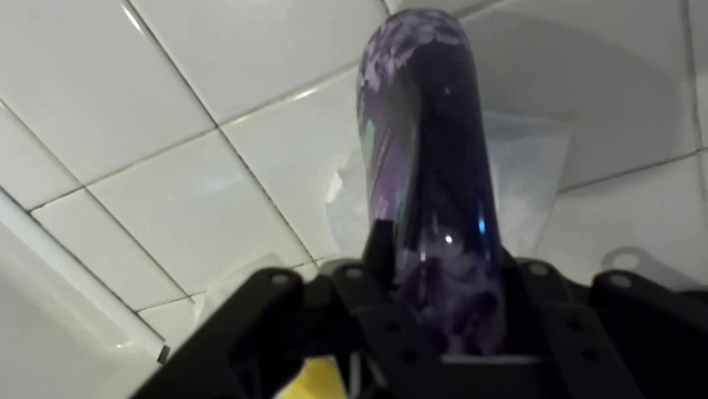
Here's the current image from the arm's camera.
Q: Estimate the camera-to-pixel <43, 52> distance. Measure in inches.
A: 10.0
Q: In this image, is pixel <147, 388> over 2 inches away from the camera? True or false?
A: true
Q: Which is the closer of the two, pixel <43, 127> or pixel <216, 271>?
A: pixel <43, 127>
